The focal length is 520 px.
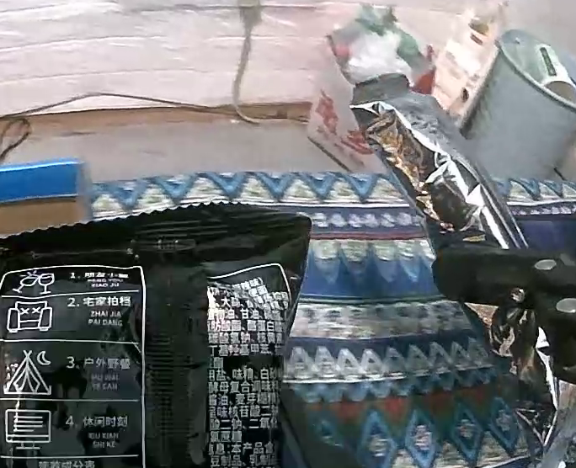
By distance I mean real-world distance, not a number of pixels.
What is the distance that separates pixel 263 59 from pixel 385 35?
9.30 inches

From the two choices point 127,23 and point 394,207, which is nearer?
point 394,207

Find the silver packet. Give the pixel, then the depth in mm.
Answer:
[433, 168], 173 mm

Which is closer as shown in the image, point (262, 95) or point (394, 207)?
point (394, 207)

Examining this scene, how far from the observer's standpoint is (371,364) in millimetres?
330

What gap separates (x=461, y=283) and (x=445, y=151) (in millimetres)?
44

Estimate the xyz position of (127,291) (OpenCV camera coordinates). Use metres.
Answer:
(-0.032, 0.012, 0.099)

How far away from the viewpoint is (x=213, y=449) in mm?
96

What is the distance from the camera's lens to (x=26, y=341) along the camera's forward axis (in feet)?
0.28

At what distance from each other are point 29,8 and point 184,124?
0.37 m

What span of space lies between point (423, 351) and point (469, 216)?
0.20 m

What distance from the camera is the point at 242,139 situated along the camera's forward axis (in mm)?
976

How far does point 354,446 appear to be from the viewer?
0.954ft

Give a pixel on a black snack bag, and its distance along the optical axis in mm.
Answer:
(138,396), 92 mm

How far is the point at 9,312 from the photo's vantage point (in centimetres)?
8.7

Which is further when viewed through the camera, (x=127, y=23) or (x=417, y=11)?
(x=417, y=11)

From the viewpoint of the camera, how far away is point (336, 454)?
0.303 ft

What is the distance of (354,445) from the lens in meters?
0.29

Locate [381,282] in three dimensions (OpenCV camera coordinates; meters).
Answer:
(0.069, 0.034, 0.372)

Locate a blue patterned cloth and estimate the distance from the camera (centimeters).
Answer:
(382, 303), 36.2 centimeters
